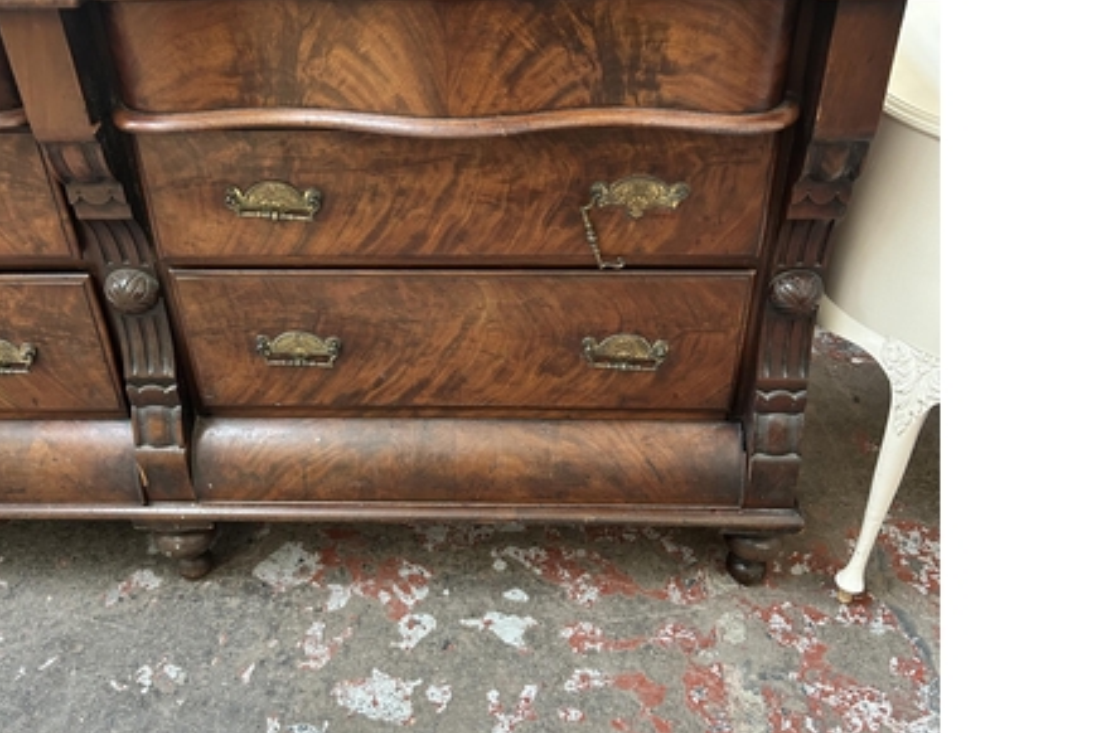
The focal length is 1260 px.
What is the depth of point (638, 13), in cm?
129.0
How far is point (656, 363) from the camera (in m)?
1.556
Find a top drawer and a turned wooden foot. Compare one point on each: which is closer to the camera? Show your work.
Top drawer: pixel (454, 51), depth ≈ 131.4 cm
Turned wooden foot: pixel (187, 547), depth ≈ 169.7 cm
Compare the depths: 131.4 < 169.7
Answer: top drawer
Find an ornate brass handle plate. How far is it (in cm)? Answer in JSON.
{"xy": [631, 202], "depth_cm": 142.4}
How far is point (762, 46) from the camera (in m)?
1.308
